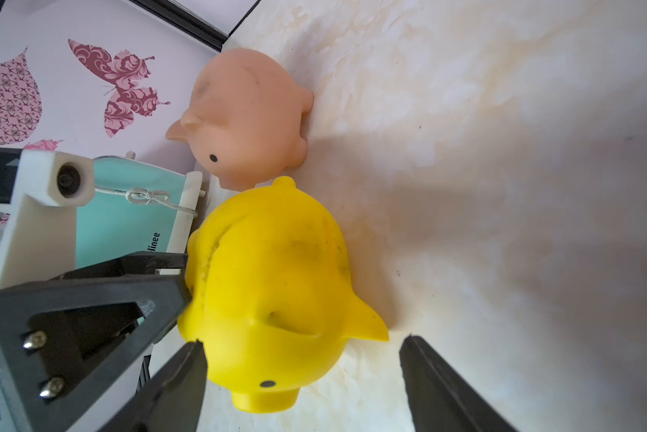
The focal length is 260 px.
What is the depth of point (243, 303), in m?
0.121
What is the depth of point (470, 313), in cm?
12.6
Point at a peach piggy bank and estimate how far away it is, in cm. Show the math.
Position in the image: (251, 112)
Endpoints: (207, 170), (288, 74)
Apparent size = sqrt((288 - 207)**2 + (170 - 74)**2) = 126 px
True size ~ 10.8 cm
Distance = focal length * true size / apparent size = 260 * 10.8 / 126 = 22.3 cm
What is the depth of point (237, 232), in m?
0.135
